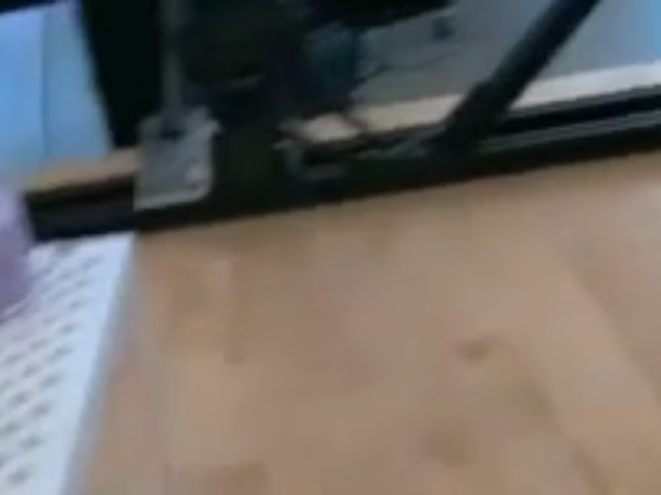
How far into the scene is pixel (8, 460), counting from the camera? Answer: 27.9 cm
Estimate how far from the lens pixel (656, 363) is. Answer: 53.2 cm
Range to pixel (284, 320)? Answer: 61.4 cm
